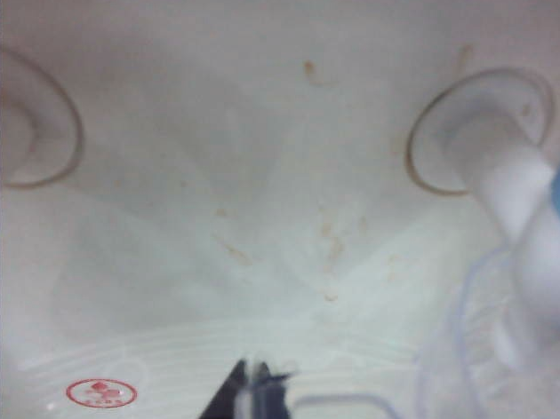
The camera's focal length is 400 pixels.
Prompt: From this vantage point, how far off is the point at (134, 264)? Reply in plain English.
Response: About 4.4 inches from the camera.

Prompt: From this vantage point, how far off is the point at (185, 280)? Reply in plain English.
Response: About 4.7 inches from the camera.

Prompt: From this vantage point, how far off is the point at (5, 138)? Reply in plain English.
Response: About 3.2 inches from the camera.

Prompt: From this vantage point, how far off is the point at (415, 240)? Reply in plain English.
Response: About 4.6 inches from the camera.

